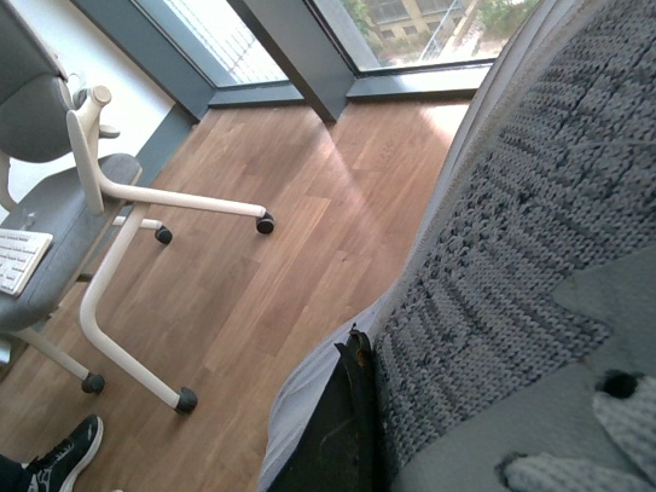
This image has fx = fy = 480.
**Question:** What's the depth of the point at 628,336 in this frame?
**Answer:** 2.5 inches

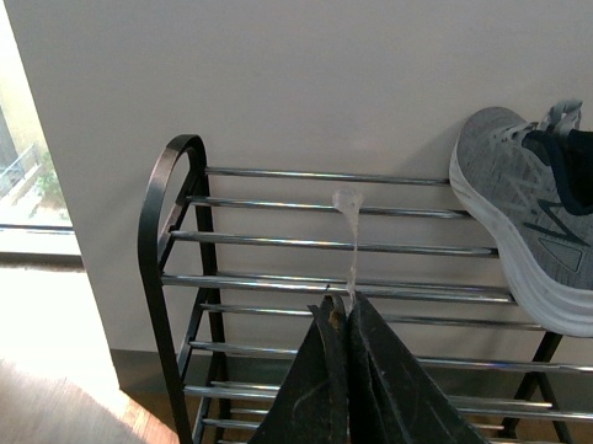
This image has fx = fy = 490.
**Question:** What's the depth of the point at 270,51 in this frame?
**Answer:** 18.6 inches

